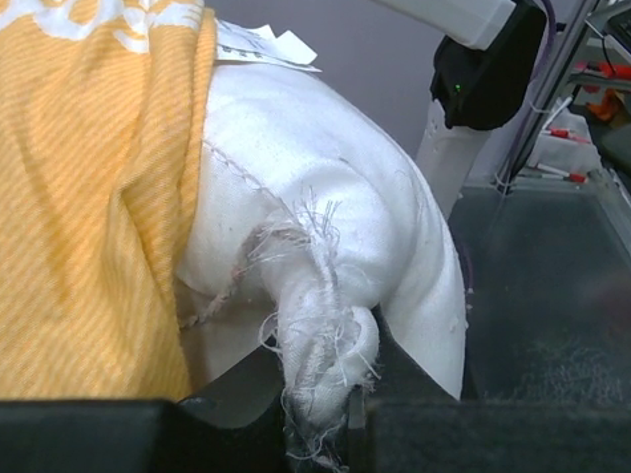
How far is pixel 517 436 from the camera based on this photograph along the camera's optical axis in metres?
0.031

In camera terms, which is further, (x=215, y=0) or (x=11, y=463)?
(x=215, y=0)

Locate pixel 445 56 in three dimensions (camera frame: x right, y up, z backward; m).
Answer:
(0.128, 0.178, -0.505)

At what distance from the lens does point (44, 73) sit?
0.158m

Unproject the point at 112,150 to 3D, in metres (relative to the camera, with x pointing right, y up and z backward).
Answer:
(-0.055, 0.023, -0.146)

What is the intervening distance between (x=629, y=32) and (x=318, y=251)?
0.749m

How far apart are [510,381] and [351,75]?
530 mm

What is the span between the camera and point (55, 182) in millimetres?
141

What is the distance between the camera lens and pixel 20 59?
0.160 meters

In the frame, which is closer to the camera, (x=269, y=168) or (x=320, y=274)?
(x=320, y=274)

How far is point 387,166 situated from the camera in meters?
0.159

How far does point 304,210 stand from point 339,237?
11mm

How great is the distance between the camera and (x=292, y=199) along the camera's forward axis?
13.2cm

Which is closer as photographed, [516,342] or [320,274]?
[320,274]

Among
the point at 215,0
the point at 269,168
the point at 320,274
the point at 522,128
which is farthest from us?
the point at 522,128

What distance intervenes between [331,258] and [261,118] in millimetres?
53

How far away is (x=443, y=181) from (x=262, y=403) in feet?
1.723

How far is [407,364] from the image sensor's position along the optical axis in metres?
0.091

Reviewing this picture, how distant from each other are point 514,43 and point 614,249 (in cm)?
64.5

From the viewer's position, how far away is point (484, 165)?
3.239ft

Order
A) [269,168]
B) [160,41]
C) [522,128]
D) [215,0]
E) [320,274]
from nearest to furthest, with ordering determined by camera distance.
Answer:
[320,274], [269,168], [160,41], [215,0], [522,128]

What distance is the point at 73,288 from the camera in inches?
5.06

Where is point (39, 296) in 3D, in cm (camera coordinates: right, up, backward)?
(-6.4, -1.4, -12.7)
